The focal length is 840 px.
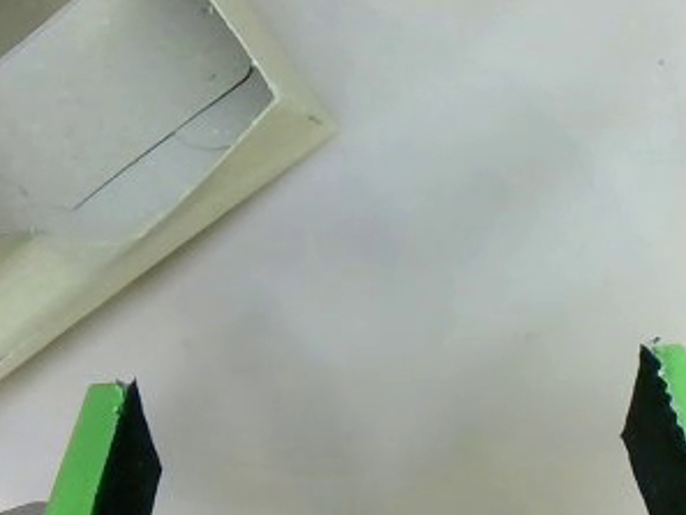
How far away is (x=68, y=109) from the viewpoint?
25.0cm

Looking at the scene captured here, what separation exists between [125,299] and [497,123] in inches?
4.83

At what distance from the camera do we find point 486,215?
0.23 m

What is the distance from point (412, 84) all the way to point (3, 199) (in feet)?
0.44

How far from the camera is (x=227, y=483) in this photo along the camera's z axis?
0.25m

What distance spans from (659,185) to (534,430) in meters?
0.08

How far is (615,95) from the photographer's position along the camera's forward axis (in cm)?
22.9

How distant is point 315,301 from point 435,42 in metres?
0.08

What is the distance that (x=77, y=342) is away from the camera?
25.3cm

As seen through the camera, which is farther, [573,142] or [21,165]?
[21,165]

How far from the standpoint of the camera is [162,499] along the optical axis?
25.1 cm

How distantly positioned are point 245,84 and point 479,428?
0.398 ft

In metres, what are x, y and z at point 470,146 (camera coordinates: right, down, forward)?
(0.036, -0.031, 0.235)

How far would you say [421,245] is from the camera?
238 mm

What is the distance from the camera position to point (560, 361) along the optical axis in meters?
0.23

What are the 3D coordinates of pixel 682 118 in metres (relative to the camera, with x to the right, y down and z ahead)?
(0.098, -0.039, 0.227)

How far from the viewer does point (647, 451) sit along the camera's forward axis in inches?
4.96

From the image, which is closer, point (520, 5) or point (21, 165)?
point (520, 5)

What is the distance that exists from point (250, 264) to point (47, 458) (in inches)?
3.71

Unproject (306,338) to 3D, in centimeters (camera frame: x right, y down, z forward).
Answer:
(-1.1, 2.4, 24.3)
